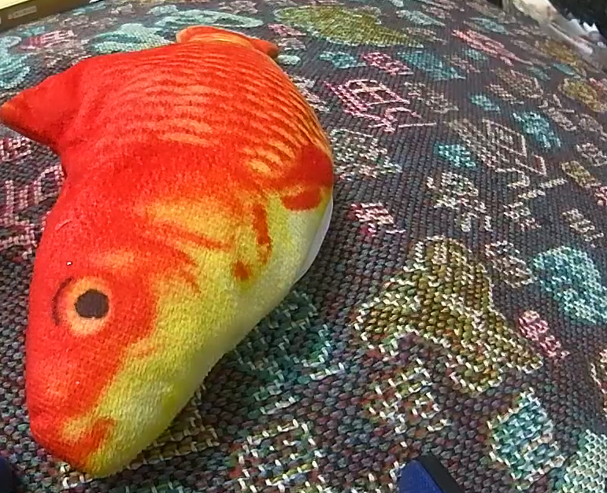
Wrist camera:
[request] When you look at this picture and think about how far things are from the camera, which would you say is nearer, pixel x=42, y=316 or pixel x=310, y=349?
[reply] pixel x=42, y=316
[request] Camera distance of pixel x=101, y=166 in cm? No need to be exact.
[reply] 12 cm
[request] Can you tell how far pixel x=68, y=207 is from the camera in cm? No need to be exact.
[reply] 11 cm
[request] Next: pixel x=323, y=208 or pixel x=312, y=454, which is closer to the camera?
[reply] pixel x=312, y=454
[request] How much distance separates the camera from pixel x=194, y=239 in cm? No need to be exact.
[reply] 10 cm
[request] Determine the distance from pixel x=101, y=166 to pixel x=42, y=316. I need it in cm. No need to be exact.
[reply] 4 cm
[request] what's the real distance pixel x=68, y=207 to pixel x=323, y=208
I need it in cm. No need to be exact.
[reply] 7 cm
